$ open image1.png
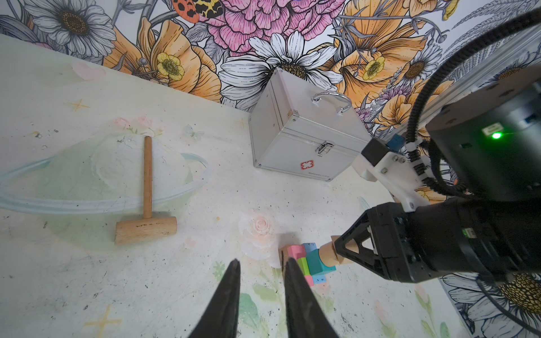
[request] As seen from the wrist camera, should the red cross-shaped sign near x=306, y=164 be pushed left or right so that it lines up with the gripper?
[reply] left
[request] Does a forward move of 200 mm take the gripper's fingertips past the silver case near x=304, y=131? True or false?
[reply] false
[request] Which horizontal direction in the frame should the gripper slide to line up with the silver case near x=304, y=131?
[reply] right
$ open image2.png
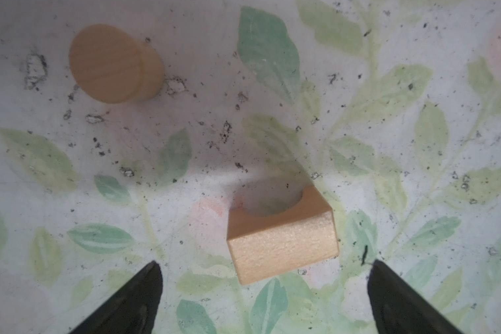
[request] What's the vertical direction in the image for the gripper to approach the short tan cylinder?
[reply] up
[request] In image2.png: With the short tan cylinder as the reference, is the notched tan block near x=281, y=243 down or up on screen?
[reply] down
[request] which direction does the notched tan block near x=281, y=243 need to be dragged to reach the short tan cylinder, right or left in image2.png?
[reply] left
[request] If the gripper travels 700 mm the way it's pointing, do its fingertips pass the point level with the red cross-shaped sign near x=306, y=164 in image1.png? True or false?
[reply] true
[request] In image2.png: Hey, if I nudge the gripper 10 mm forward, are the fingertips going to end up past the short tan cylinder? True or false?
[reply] false
